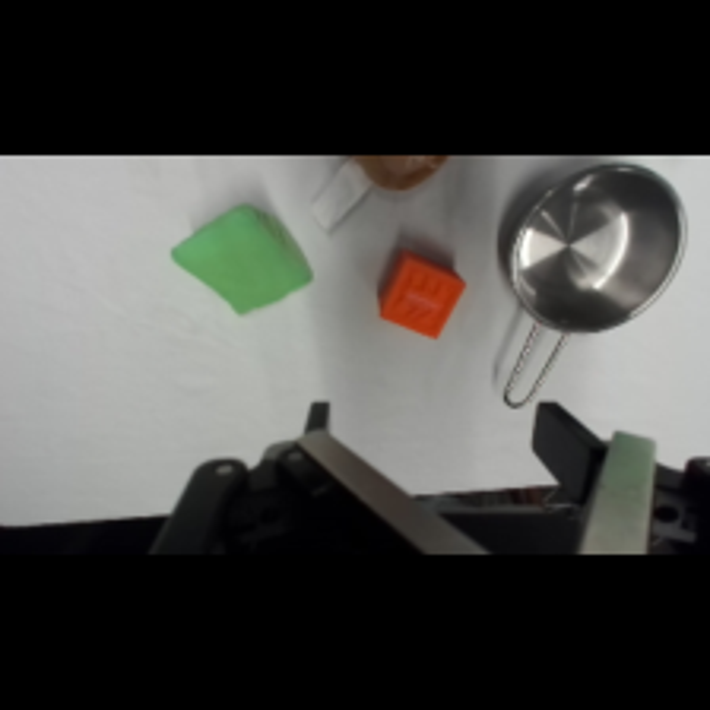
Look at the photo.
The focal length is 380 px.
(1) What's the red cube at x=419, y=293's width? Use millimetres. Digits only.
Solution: 61
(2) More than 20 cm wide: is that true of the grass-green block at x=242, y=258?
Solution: no
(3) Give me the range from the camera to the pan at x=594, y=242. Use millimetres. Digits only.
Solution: 350
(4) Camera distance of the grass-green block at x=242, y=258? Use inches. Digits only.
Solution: 13
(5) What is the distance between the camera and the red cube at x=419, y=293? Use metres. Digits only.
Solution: 0.33
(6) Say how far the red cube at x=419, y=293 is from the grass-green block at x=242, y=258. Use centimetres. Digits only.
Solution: 15
